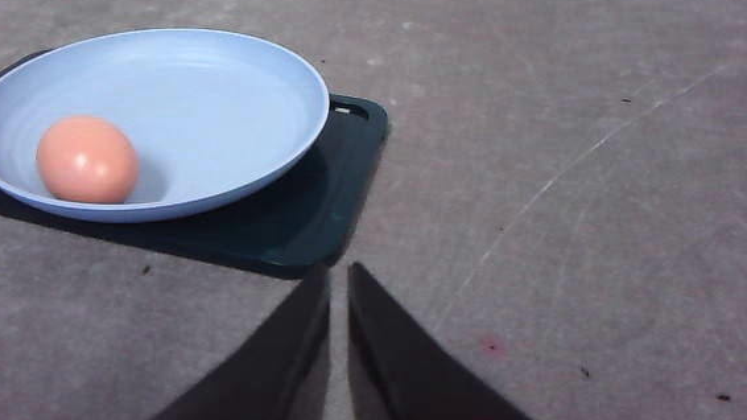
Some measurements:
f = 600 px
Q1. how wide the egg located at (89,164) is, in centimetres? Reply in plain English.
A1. The egg located at (89,164) is roughly 4.6 centimetres across.

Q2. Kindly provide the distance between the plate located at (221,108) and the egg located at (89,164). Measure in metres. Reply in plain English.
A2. Between the plate located at (221,108) and the egg located at (89,164), the distance is 0.117 metres.

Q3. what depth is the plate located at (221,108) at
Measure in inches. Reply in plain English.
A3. The plate located at (221,108) is at a depth of 15.1 inches.

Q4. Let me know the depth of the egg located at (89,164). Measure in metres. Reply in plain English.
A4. In camera coordinates, the egg located at (89,164) has a depth of 0.277 metres.

